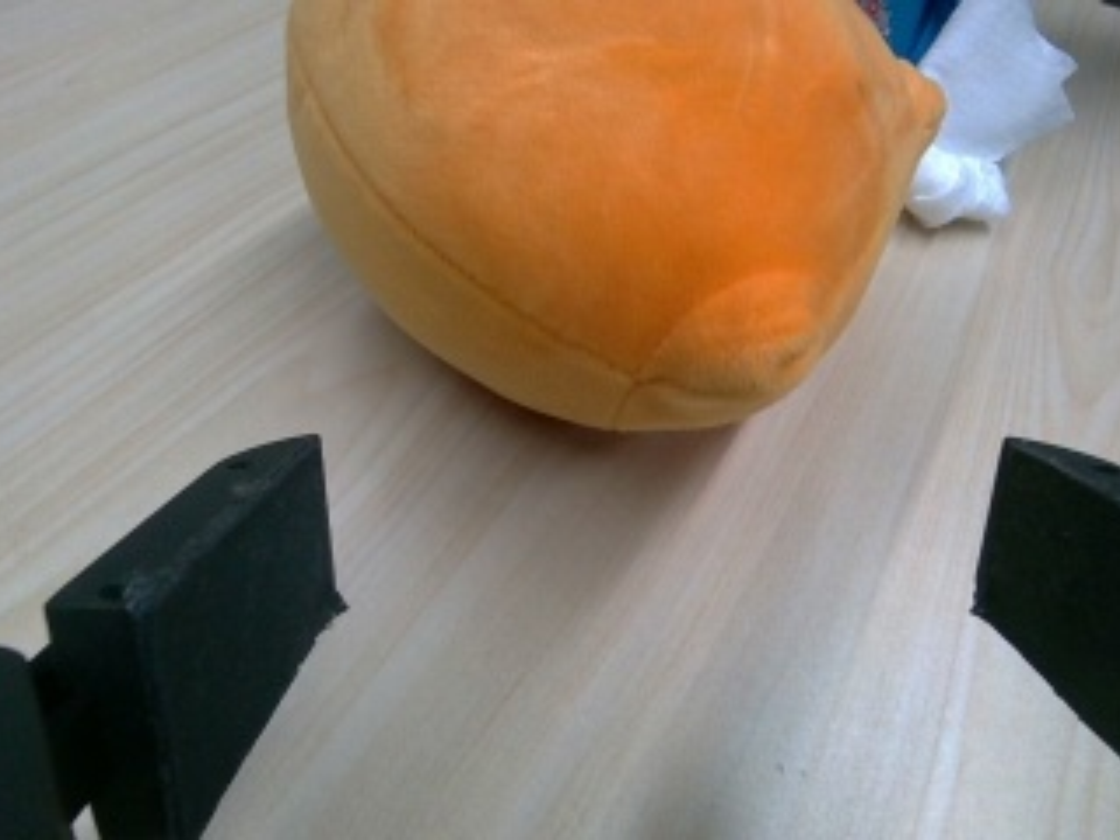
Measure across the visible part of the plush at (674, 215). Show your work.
Real size ≈ 11.4 cm
Opposite edges: (320, 215), (894, 215)
Size in pixels = 894 − 320 = 574 px
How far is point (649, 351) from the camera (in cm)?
13.0
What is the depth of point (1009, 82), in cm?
25.3
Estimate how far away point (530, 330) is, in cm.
13.3
